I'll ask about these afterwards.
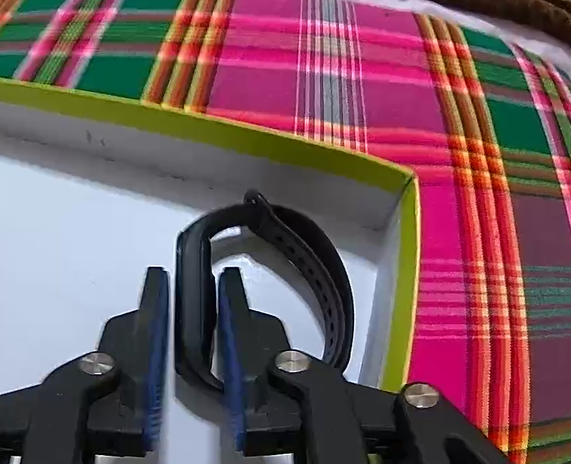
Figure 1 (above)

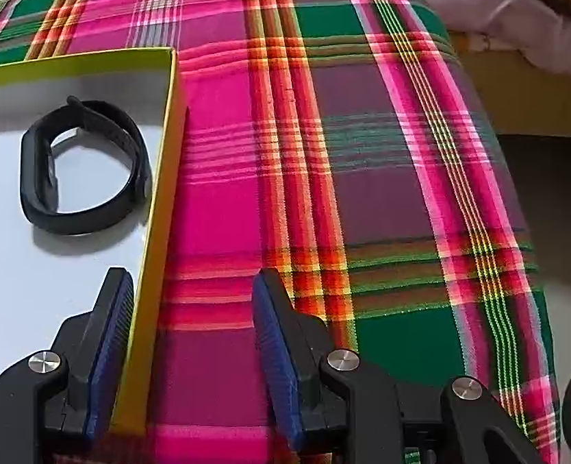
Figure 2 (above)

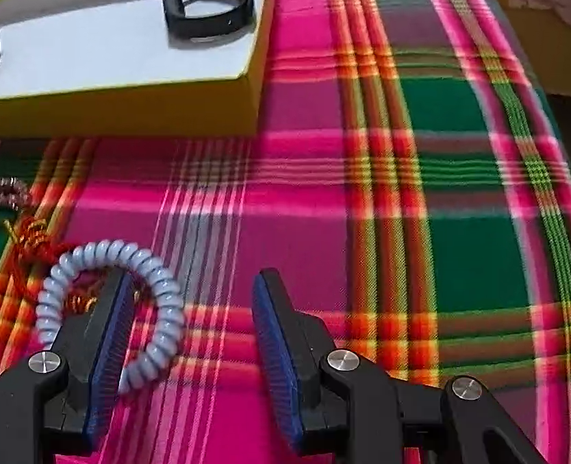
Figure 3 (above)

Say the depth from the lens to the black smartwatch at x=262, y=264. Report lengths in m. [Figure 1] 0.143 m
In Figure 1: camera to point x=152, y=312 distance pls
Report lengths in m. 0.091 m
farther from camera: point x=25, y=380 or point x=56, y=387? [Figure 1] point x=25, y=380
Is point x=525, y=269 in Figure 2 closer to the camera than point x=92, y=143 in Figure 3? yes
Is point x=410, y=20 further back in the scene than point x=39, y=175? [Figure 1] yes
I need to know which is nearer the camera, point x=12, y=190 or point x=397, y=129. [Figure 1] point x=12, y=190
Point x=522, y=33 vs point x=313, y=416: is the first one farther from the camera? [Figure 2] yes
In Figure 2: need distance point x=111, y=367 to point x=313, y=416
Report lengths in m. 0.045 m
